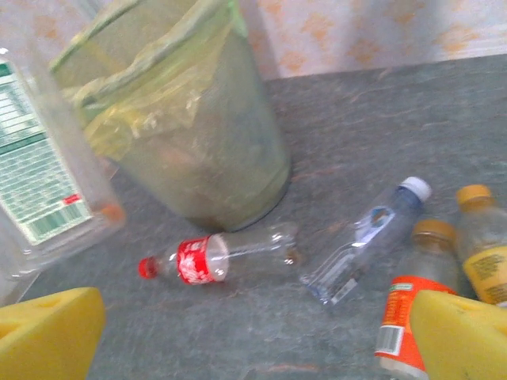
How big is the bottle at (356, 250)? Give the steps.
Actual size ≈ 18.1 cm
Edge pixels: (312, 293), (427, 183)
Size in the image = sqrt((427 - 312)^2 + (293 - 183)^2) = 159 px
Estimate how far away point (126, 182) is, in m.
0.68
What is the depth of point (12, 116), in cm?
12.3
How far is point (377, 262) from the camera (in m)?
0.36
